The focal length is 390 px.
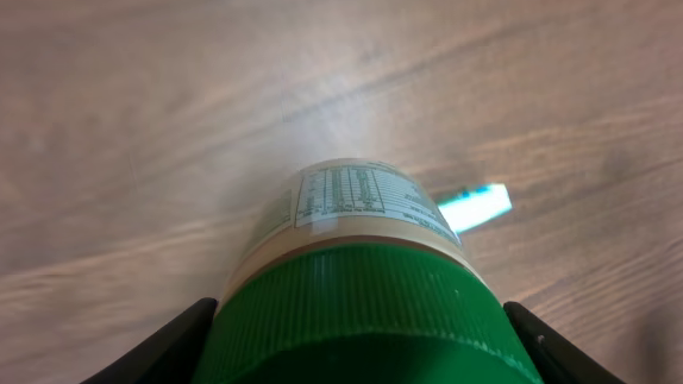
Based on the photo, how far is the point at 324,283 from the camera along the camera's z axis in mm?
67

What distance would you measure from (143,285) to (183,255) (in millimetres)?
46

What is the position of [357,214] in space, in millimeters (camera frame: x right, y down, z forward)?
(4, 5, 84)

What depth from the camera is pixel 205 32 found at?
372 mm

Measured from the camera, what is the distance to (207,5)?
37.2 centimetres

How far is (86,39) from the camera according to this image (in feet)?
1.18

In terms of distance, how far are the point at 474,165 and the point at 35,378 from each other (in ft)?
1.51

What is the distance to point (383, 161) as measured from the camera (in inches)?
15.45

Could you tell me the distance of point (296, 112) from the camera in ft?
1.25

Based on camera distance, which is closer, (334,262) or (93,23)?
(334,262)

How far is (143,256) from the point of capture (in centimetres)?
36.8

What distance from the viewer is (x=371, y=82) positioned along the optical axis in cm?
39.0

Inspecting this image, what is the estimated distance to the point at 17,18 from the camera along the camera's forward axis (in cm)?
35.4

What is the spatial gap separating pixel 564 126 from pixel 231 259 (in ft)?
1.25

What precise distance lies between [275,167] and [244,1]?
164mm

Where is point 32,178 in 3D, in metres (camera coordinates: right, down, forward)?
(-0.277, -0.012, 0.357)

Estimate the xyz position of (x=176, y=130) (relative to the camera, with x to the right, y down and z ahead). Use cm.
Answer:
(-15.5, -5.9, 37.0)

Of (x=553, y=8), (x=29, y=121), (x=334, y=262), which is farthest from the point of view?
(x=553, y=8)

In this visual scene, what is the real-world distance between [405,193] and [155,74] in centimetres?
34.6

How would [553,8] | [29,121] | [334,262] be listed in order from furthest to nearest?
[553,8], [29,121], [334,262]

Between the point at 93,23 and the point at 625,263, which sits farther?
the point at 625,263

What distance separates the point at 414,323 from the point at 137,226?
367mm

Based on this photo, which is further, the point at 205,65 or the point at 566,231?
the point at 566,231
